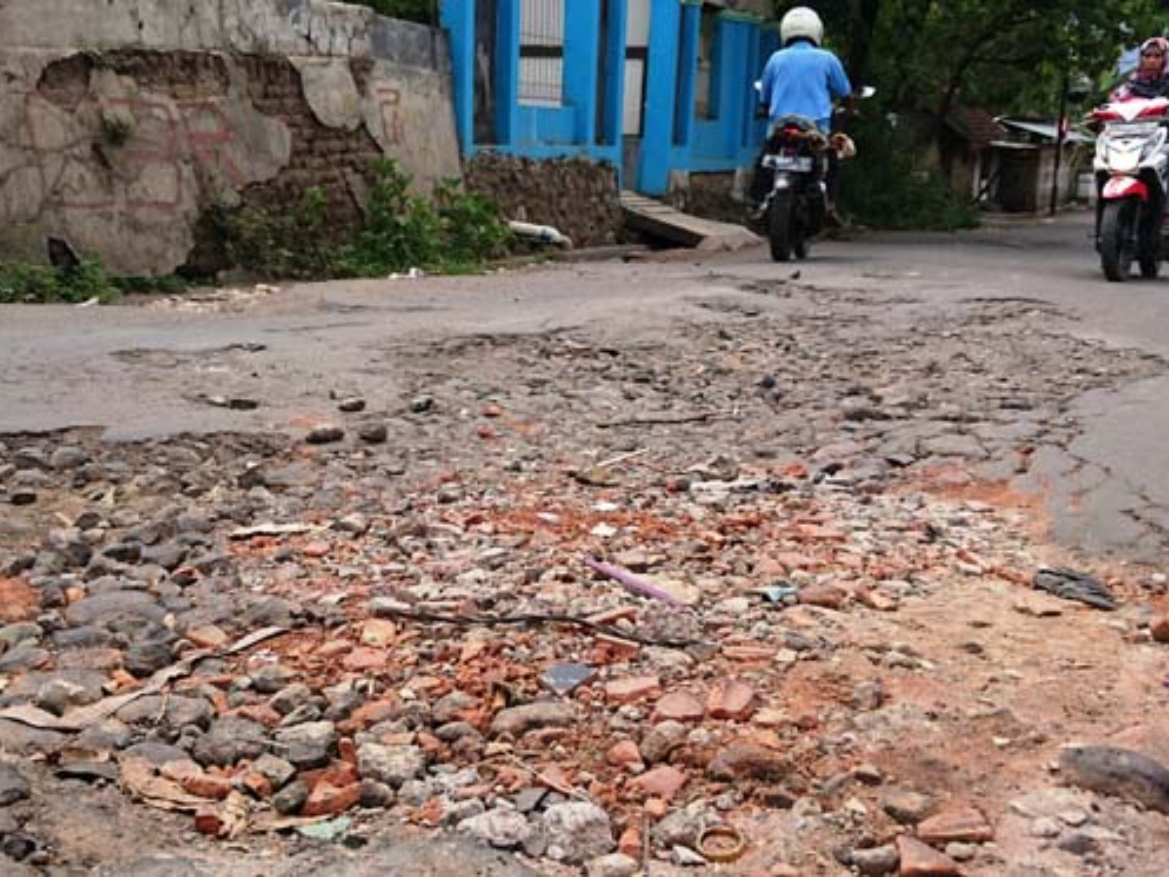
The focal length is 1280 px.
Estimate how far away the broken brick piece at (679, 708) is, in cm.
210.7
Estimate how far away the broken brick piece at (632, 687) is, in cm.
218.4
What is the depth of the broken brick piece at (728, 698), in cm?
212.7
